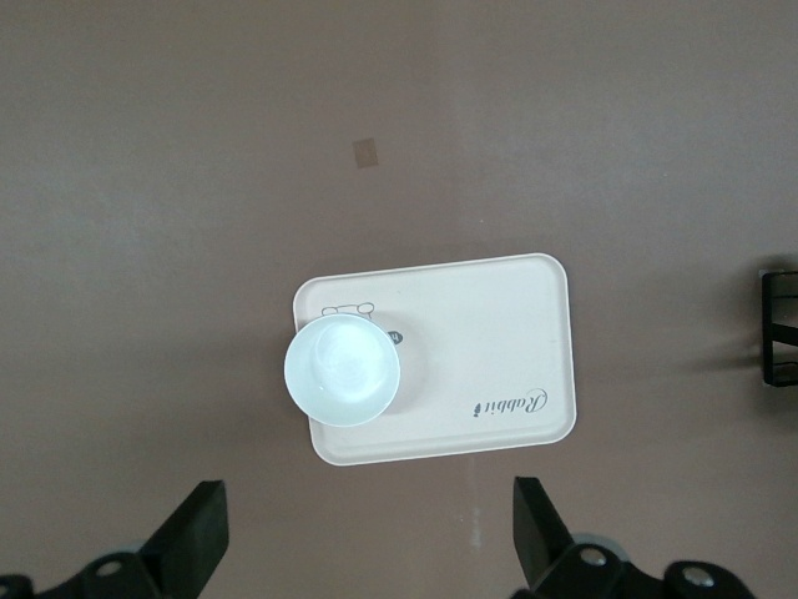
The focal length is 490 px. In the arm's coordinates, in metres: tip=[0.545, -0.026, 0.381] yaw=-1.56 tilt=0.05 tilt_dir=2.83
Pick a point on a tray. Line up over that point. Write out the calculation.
Tray: at (478, 330)
Spot straight below the gripper: (399, 314)
Offset right in the image ≈ 0.089 m
Offset up in the image ≈ -0.020 m
Image right, in the arm's axes = (cos(yaw), sin(yaw)) = (cos(-1.56), sin(-1.56)) = (0.011, -1.000)
Image up, in the arm's axes = (-sin(yaw), cos(yaw)) = (1.000, 0.011)
Move = offset right · image right + offset up · image up = 0.089 · (0.011, -1.000) + (-0.020) · (1.000, 0.011) = (-0.019, -0.089) m
Goal = tip + move = (0.545, -0.026) + (-0.019, -0.089) = (0.526, -0.115) m
Length of the move = √((-0.019)² + (-0.089)²) = 0.091 m
Already lined up (within 0.02 m)? 0.091 ≥ 0.02, so no
